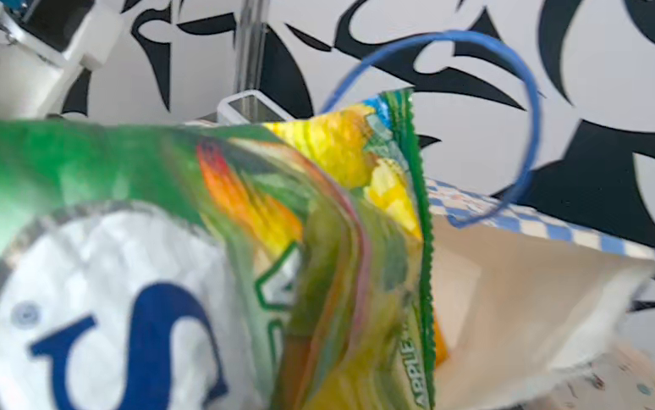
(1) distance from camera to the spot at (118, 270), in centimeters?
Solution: about 6.1 centimeters
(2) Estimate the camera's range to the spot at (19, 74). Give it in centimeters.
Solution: about 23.8 centimeters
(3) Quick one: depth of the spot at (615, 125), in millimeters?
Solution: about 623 millimeters
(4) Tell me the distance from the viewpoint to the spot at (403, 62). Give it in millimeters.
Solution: about 759 millimeters
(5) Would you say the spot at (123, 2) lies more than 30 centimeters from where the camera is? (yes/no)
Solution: yes
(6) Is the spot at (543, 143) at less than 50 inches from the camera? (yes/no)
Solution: yes
